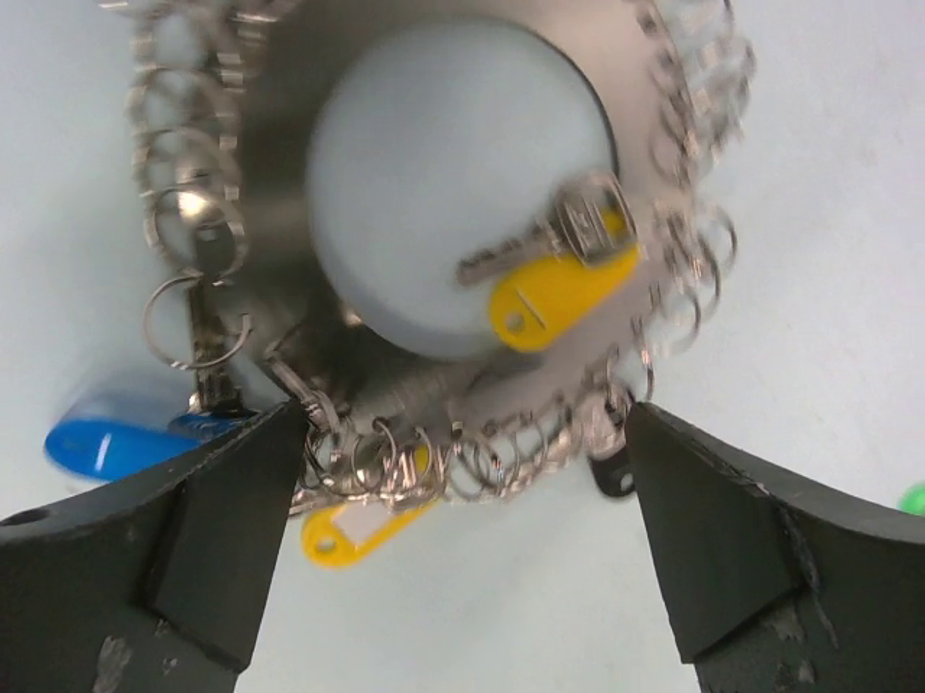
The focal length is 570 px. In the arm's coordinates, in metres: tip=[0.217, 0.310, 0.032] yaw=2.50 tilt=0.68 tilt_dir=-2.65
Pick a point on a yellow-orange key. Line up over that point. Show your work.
Yellow-orange key: pixel (547, 295)
Going straight down, the gripper lands at: (443, 388)
Error right in the image ~ 0.032 m
Error up in the image ~ 0.026 m
Image right, in the arm's axes = (cos(yaw), sin(yaw)) = (cos(2.50), sin(2.50)) = (-0.801, 0.598)
Image up, in the arm's axes = (-sin(yaw), cos(yaw)) = (-0.598, -0.801)
Move = error right * image right + error up * image up = 0.032 * (-0.801, 0.598) + 0.026 * (-0.598, -0.801) = (-0.041, -0.002) m
Target = tip + move = (0.217, 0.310) + (-0.041, -0.002) = (0.176, 0.308) m
Distance to move = sqrt((-0.041)**2 + (-0.002)**2) = 0.041 m
Lined up before the move (within 0.02 m)? 0.041 >= 0.02, so no
